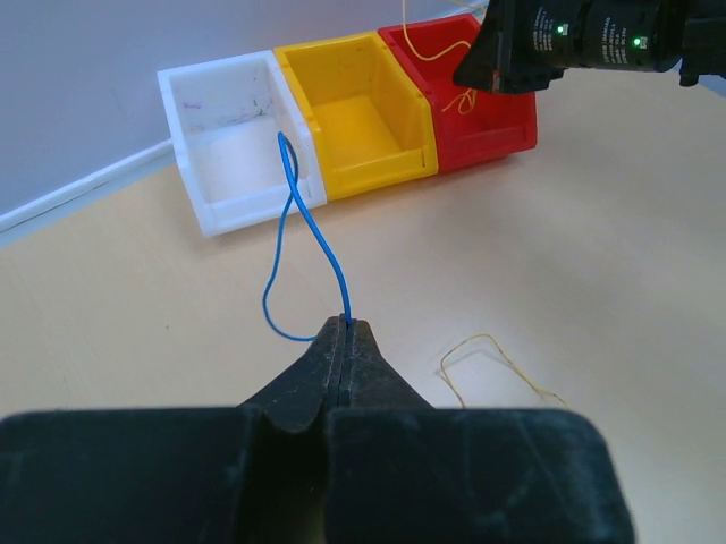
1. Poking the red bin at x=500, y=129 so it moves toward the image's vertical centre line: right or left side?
right
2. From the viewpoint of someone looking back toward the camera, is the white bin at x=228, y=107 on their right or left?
right
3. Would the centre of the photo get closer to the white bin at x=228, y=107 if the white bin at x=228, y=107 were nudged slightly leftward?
no
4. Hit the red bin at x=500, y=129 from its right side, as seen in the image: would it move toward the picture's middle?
yes
